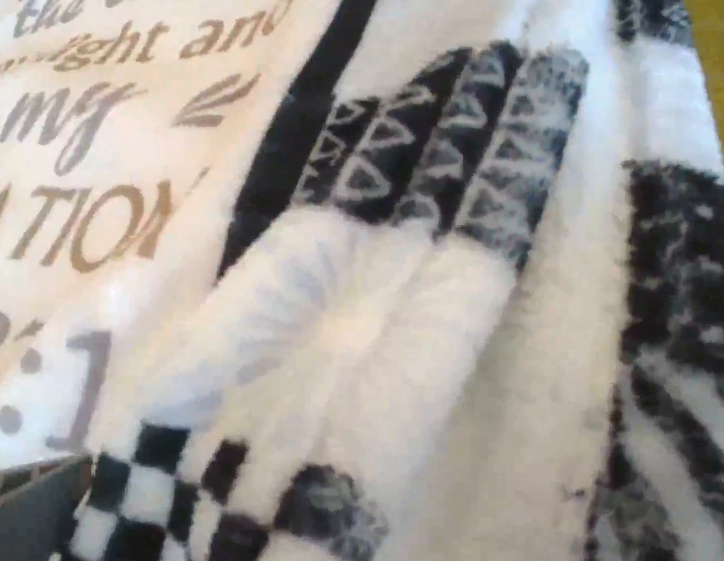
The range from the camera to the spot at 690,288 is 8.6 centimetres.
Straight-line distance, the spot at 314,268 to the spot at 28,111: 20.1 centimetres.
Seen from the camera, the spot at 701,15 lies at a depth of 14.3 centimetres.
